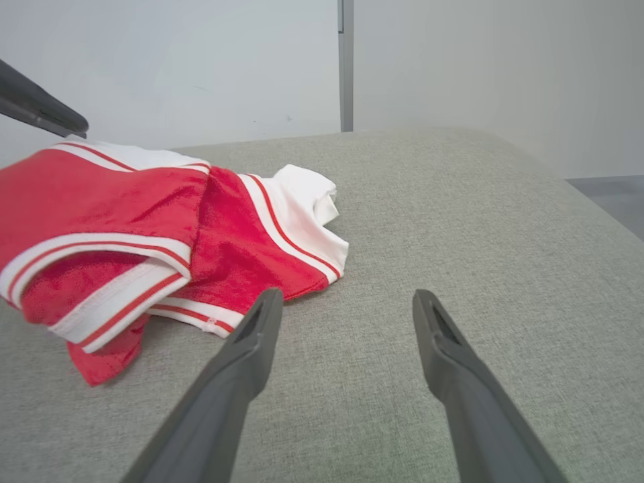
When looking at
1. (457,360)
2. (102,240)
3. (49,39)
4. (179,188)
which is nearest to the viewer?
(457,360)

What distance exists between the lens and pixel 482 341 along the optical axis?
7.80 inches

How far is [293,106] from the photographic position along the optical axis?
0.639 meters

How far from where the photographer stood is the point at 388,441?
6.44 inches

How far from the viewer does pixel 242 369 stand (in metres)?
0.081

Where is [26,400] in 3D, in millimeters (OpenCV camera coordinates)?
(-168, 90, 189)

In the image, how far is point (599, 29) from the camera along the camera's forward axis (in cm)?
64.6

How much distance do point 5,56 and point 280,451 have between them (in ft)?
2.241

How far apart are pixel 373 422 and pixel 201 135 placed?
1.993ft

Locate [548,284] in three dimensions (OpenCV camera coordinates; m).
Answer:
(0.167, 0.032, 0.233)

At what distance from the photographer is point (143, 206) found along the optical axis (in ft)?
0.616

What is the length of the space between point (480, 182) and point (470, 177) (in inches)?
0.52

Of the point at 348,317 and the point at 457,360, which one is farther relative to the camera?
the point at 348,317

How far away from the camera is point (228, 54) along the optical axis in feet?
1.844

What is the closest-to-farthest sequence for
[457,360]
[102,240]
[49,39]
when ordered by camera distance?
[457,360], [102,240], [49,39]

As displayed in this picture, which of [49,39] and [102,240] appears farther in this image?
[49,39]

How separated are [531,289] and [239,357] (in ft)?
0.740

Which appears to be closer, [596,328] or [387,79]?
[596,328]

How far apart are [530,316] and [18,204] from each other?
1.014 feet

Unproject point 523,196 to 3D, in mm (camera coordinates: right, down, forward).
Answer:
(206, -46, 325)

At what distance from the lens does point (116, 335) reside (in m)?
0.179

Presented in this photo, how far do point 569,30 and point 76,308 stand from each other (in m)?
0.927

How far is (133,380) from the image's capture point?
0.634 feet
